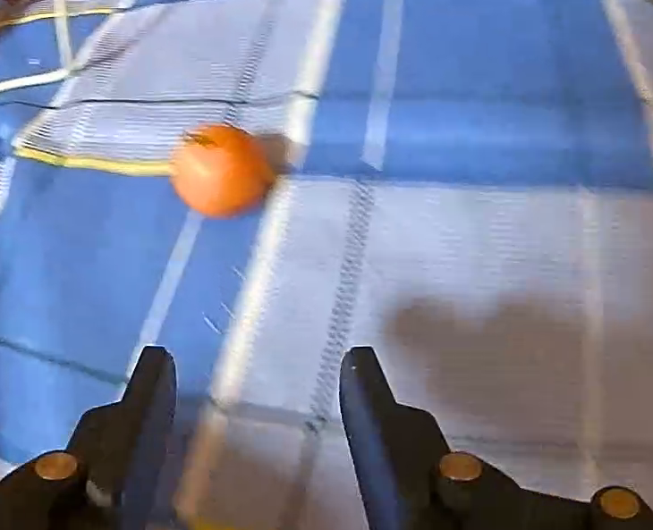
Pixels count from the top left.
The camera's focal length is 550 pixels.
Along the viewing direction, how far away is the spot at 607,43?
0.247 meters from the camera.
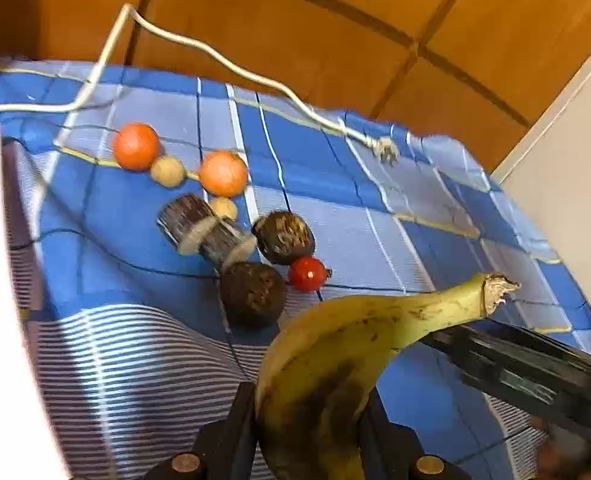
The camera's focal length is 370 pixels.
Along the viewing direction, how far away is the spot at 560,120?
0.626 meters from the camera.
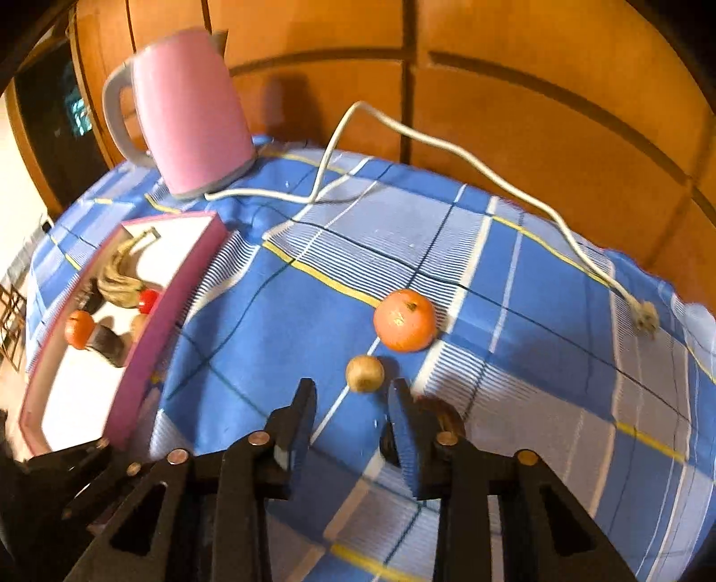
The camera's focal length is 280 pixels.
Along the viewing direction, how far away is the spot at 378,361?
0.161 meters from the camera.
